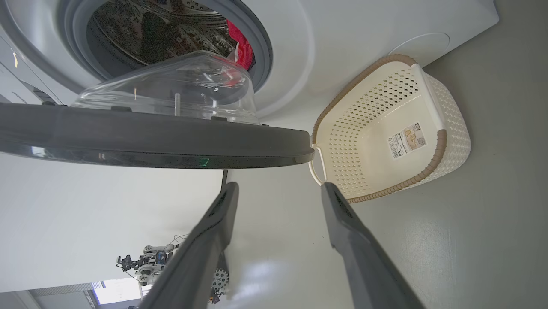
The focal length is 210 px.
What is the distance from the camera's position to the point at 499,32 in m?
0.291
